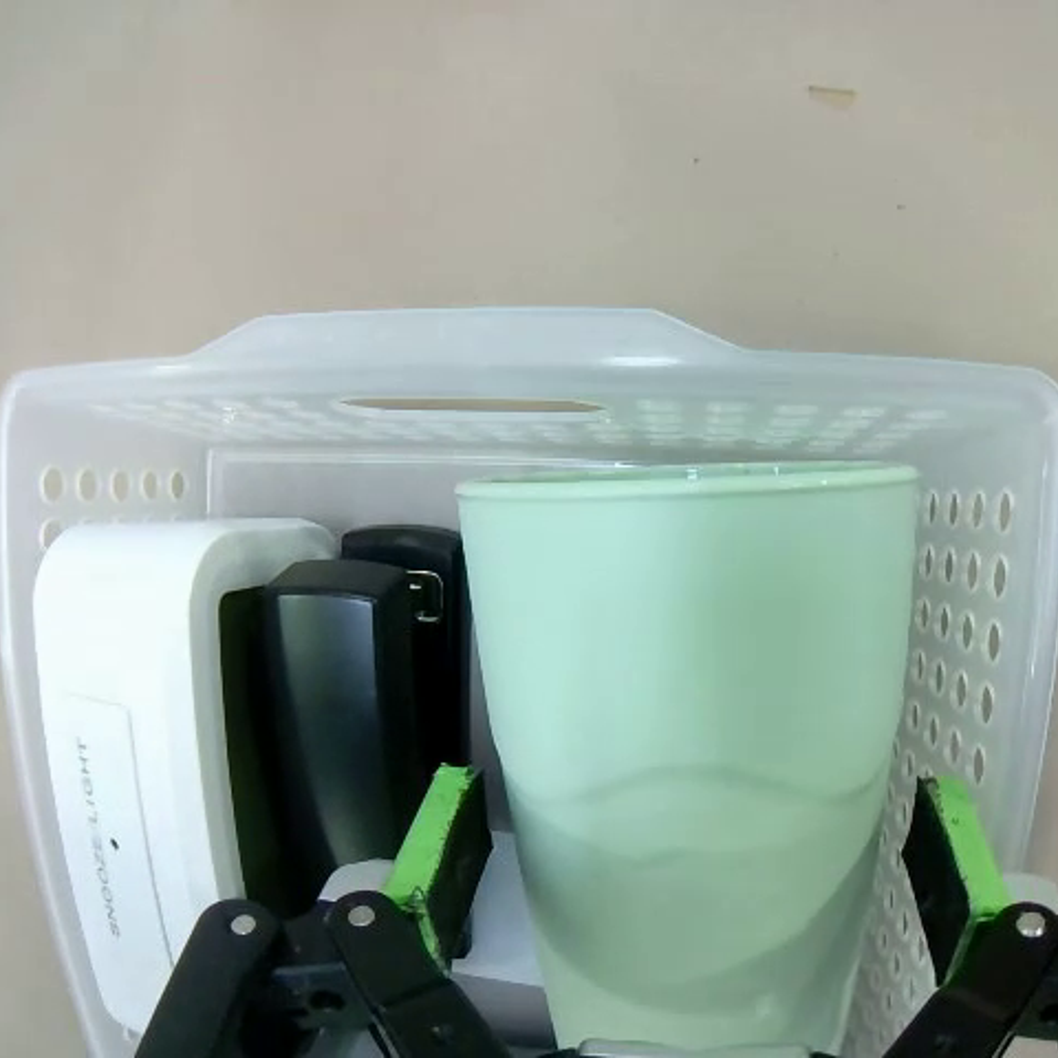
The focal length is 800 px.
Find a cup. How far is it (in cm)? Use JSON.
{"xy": [691, 629], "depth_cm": 9.6}
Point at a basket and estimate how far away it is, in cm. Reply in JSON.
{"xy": [177, 450], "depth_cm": 19.2}
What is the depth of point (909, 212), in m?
0.180
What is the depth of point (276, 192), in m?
0.212
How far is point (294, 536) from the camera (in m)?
0.164
